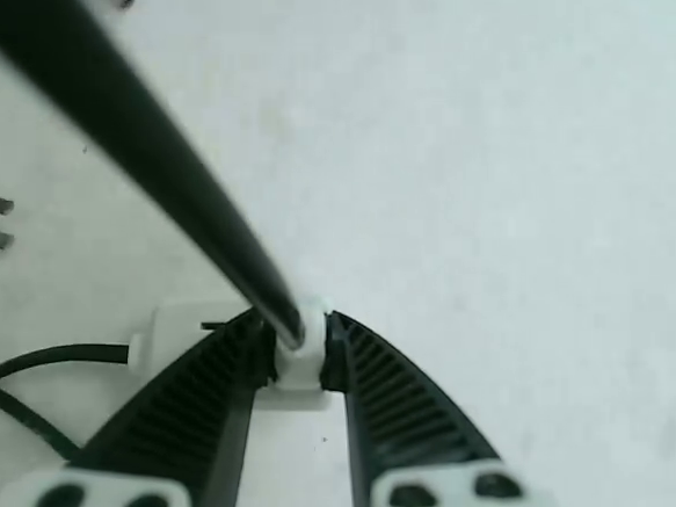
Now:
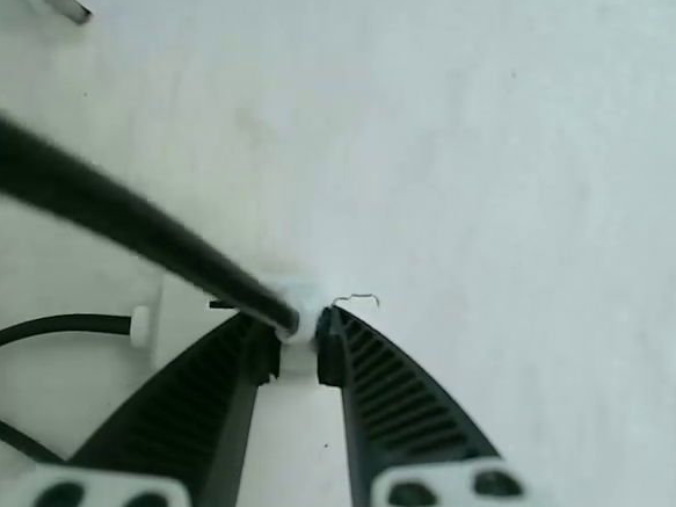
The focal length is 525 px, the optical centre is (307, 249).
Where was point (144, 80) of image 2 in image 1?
[180, 69]
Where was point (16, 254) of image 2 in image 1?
[38, 227]
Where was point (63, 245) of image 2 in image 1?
[86, 221]
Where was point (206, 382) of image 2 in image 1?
on the gripper
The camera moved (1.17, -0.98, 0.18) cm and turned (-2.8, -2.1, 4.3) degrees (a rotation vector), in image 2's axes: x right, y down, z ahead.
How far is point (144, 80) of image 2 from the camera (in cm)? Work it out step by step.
Match in image 1: (180, 69)
Lens distortion: small
Without the rotation = (180, 69) rotated by (2.8, 2.1, -4.3) degrees = (184, 51)
Parallax in x = 184 − 144 = 40 px
Pixels from centre = 184 − 307 = -123 px
Depth = (focal length × move right − pixels from centre × move ahead) ÷ parallax = (525 × 1.17 − (-123) × 0.18) ÷ 40 = (614.25 − (-22.14)) ÷ 40 = 636.39 ÷ 40 = 15.9 cm
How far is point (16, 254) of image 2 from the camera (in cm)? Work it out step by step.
Match in image 1: (38, 227)
Lens distortion: small
Without the rotation = (38, 227) rotated by (2.8, 2.1, -4.3) degrees = (59, 221)
Parallax in x = 59 − 16 = 43 px
Pixels from centre = 59 − 307 = -248 px
Depth = (focal length × move right − pixels from centre × move ahead) ÷ parallax = (525 × 1.17 − (-248) × 0.18) ÷ 43 = (614.25 − (-44.64)) ÷ 43 = 658.89 ÷ 43 = 15.3 cm
